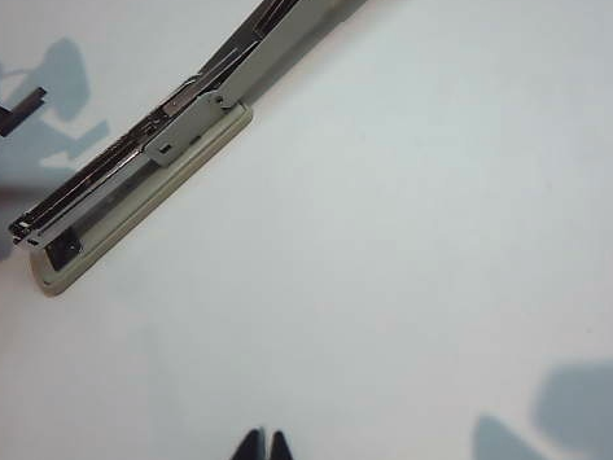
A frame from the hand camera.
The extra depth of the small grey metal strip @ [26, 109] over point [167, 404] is 64mm.
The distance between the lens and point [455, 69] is 296mm.
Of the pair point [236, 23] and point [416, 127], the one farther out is point [236, 23].
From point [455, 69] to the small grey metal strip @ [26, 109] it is 252mm.
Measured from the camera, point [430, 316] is 257mm away.
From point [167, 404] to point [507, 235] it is 182mm.
